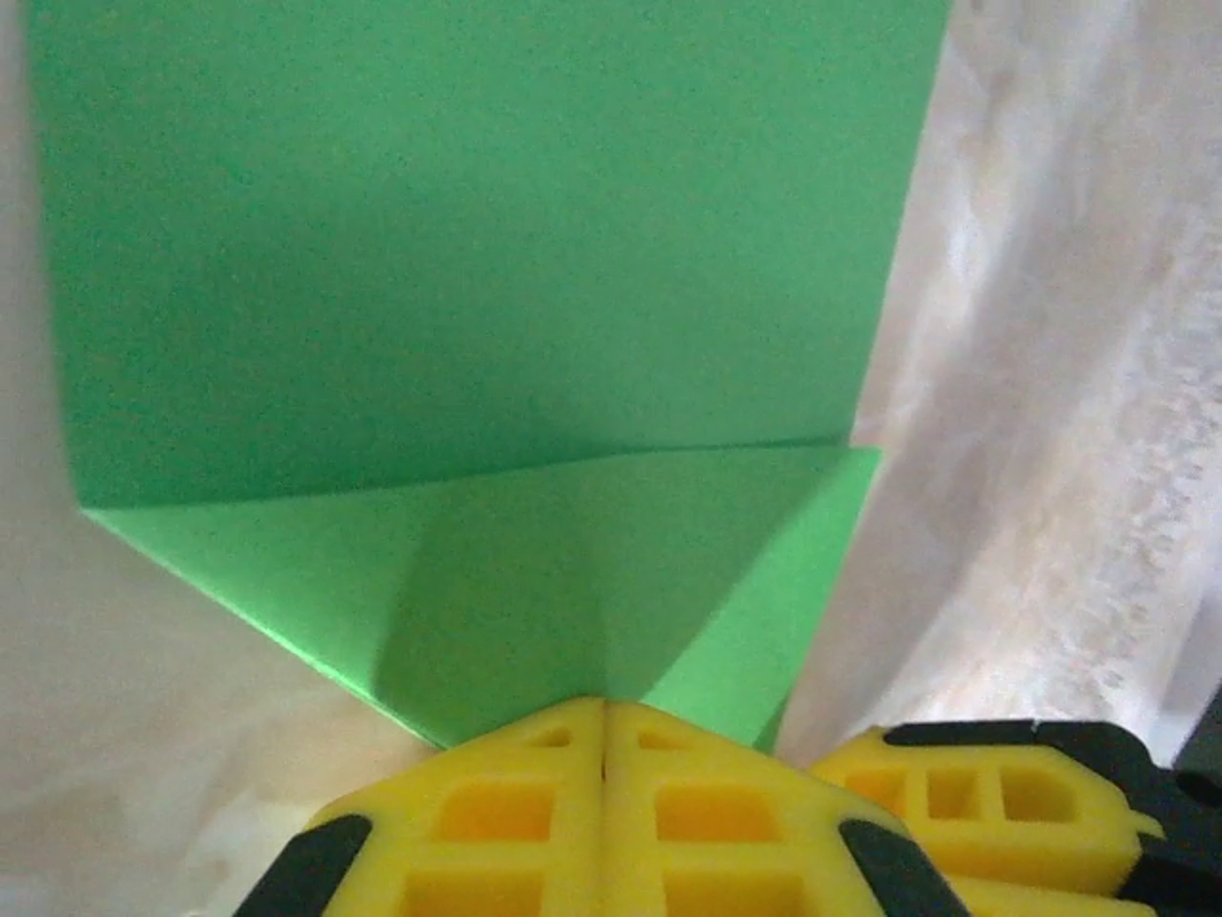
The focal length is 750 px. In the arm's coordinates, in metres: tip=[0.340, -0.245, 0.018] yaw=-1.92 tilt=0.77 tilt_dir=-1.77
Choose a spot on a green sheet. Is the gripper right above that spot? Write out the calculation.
Green sheet: pixel (384, 253)
Where the gripper would land: (588, 727)
Error right in the picture ≈ -0.022 m
Error up in the picture ≈ 0.059 m
Picture right, in the arm's axes = (cos(yaw), sin(yaw)) = (cos(-1.92), sin(-1.92)) = (-0.342, -0.940)
Picture up, in the arm's axes = (-sin(yaw), cos(yaw)) = (0.940, -0.342)
Move = error right × picture right + error up × picture up = -0.022 × (-0.342, -0.940) + 0.059 × (0.940, -0.342) = (0.063, 0.001) m
Target = tip + move = (0.340, -0.245) + (0.063, 0.001) = (0.403, -0.244) m
Length of the move = √(0.063² + 0.001²) = 0.063 m
Lined up (within 0.02 m)? 0.063 ≥ 0.02, so no
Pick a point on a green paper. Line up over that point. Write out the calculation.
Green paper: pixel (663, 581)
Where the gripper would land: (588, 727)
Error right in the picture ≈ 0.012 m
Error up in the picture ≈ 0.017 m
Picture right, in the arm's axes = (cos(yaw), sin(yaw)) = (cos(-1.92), sin(-1.92)) = (-0.342, -0.940)
Picture up, in the arm's axes = (-sin(yaw), cos(yaw)) = (0.940, -0.342)
Move = error right × picture right + error up × picture up = 0.012 × (-0.342, -0.940) + 0.017 × (0.940, -0.342) = (0.012, -0.017) m
Target = tip + move = (0.340, -0.245) + (0.012, -0.017) = (0.352, -0.262) m
Length of the move = √(0.012² + (-0.017)²) = 0.021 m
Lined up already (within 0.02 m)? 0.021 ≥ 0.02, so no
